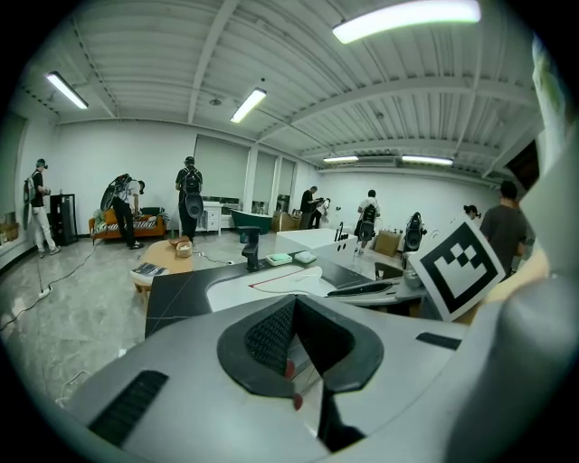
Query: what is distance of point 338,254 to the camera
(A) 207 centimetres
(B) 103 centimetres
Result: (A)
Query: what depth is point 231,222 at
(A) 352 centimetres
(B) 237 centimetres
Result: (A)
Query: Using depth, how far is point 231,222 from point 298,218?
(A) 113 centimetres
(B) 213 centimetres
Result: (B)
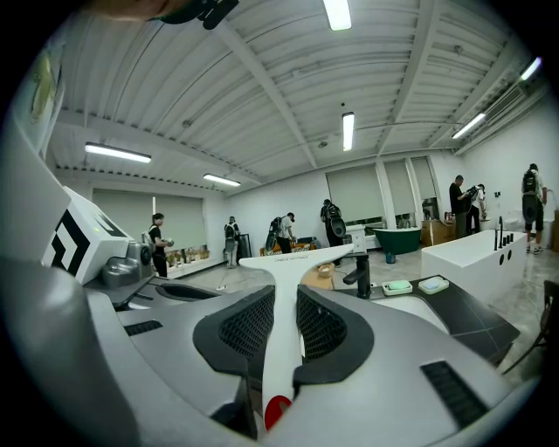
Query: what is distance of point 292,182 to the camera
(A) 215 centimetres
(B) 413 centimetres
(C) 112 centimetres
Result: (B)
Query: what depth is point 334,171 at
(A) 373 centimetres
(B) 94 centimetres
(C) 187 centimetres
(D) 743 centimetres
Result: (A)
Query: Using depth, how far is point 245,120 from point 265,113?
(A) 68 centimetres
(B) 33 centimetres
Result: (B)
